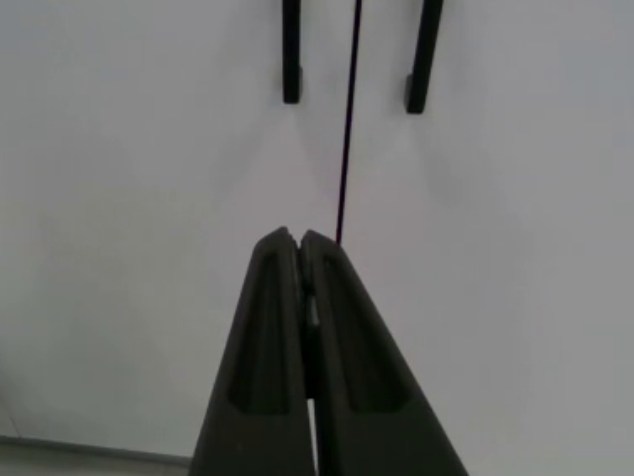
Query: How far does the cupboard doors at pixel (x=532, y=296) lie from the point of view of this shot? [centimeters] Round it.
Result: 44 centimeters
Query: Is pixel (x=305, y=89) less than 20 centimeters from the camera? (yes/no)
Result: no
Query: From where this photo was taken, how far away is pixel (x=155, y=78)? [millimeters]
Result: 353 millimeters
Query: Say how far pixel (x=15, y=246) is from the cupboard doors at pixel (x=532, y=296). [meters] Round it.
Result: 0.43 meters
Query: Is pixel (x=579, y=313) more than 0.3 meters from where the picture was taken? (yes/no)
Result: yes
